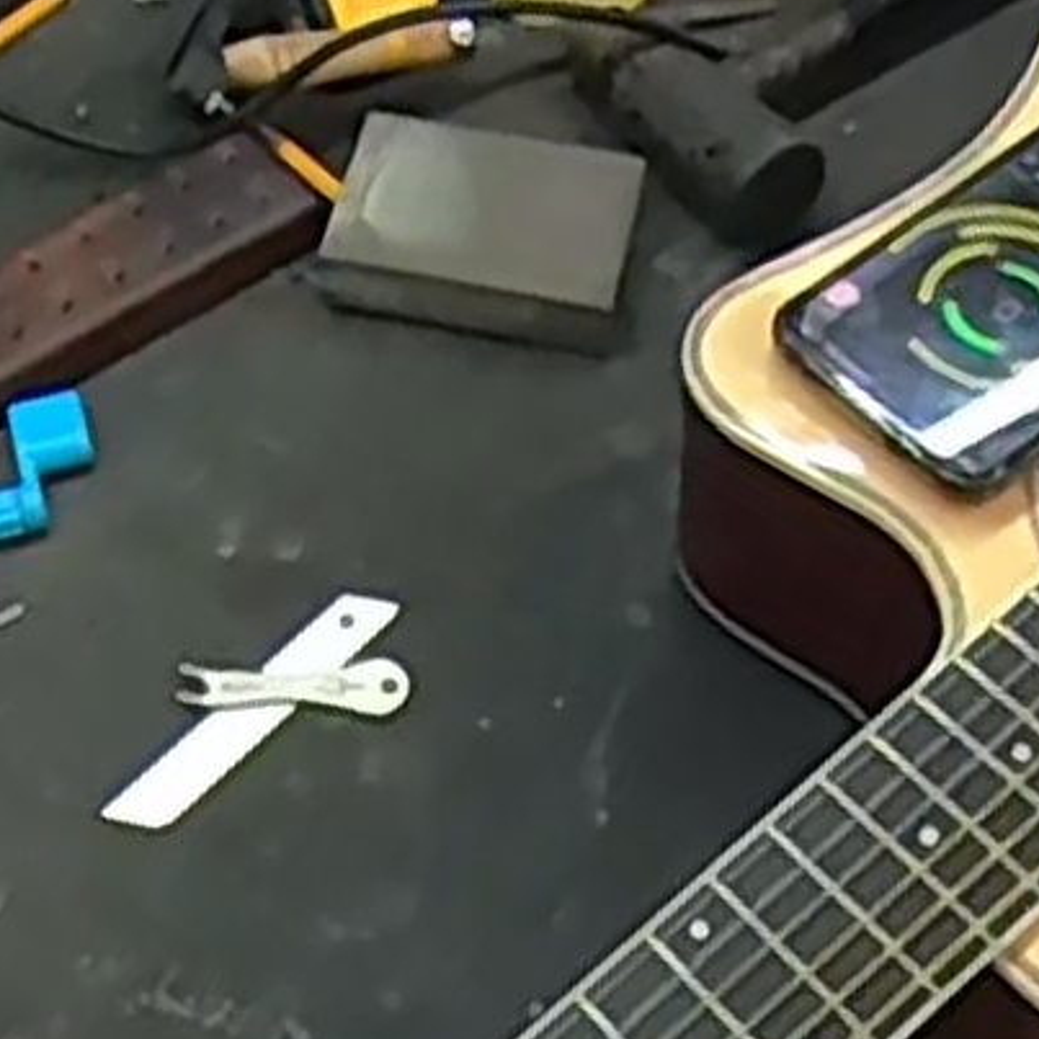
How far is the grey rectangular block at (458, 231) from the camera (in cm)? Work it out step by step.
Opposite edges: (330, 211), (627, 259)
Physical size across the line of sight ≈ 10.3 cm
Size in pixels = √((627 − 330)² + (259 − 211)²) = 301 px
Focal length ≈ 2010 px
Depth = focal length × physical size / size in pixels = 2010 × 10.3 / 301 = 68.8 cm
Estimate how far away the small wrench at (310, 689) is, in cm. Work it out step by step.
Opposite edges: (175, 689), (411, 689)
Physical size across the line of sight ≈ 7.1 cm
Size in pixels = 411 − 175 = 236 px
Depth = focal length × physical size / size in pixels = 2010 × 7.1 / 236 = 60.5 cm
